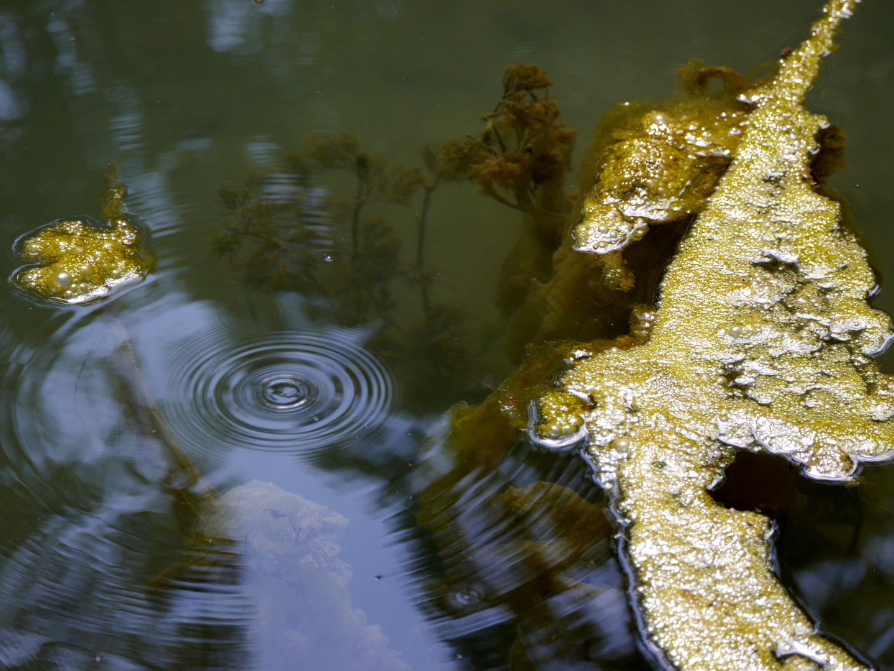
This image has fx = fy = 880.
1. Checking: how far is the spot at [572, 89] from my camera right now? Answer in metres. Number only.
0.690
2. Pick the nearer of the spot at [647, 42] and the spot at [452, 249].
spot at [452, 249]
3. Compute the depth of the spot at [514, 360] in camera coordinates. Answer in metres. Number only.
0.527
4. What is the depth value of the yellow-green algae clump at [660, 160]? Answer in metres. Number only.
0.593
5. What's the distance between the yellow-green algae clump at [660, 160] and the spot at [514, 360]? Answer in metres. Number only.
0.181
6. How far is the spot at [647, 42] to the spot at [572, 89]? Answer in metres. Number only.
0.093
